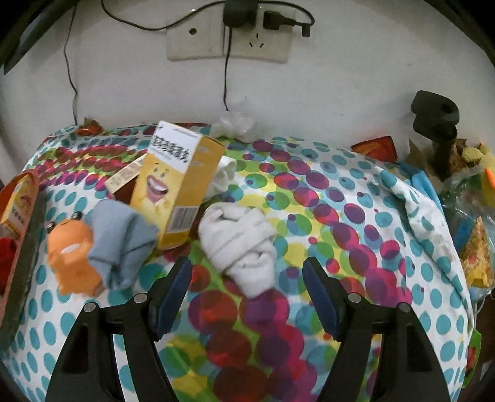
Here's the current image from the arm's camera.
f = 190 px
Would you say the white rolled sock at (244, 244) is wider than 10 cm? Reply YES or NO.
NO.
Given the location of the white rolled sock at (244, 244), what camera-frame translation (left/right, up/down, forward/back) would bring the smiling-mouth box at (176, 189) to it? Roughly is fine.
4 cm right / 4 cm down / 0 cm forward.
